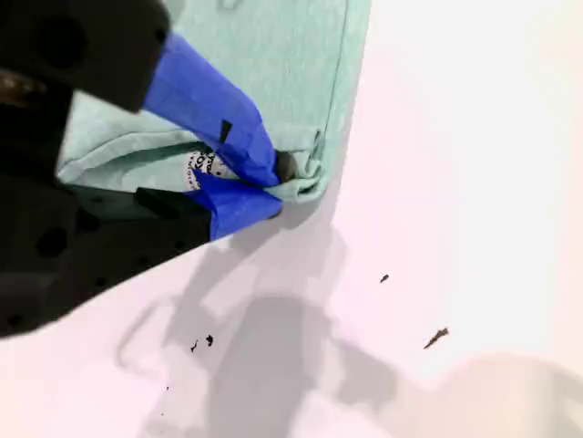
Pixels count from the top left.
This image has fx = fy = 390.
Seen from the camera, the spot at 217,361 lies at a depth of 4.7 in.
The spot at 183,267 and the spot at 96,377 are 2.3 in apart.
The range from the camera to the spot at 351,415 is 4.0 in.
